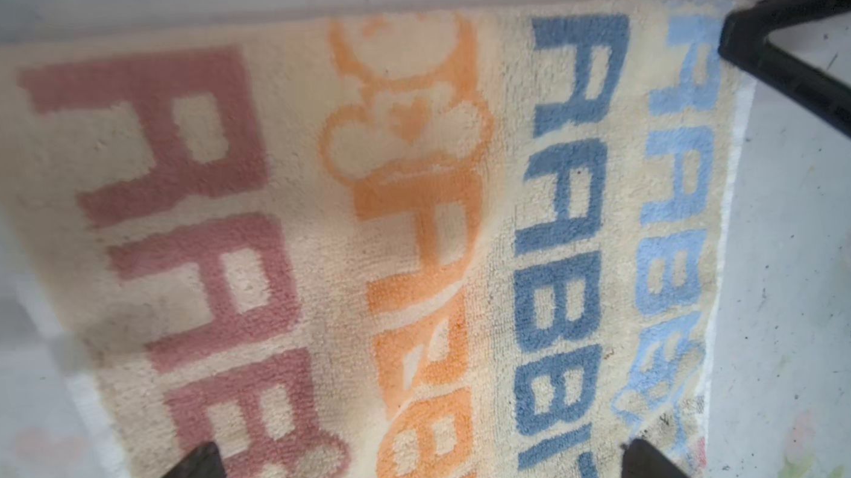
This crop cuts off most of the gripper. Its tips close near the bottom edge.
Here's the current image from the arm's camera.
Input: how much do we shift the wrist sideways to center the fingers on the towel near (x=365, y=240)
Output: Left 18 millimeters
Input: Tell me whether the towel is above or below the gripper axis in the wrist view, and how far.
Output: Up 26 millimeters
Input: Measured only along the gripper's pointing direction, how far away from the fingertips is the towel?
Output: 58 millimeters
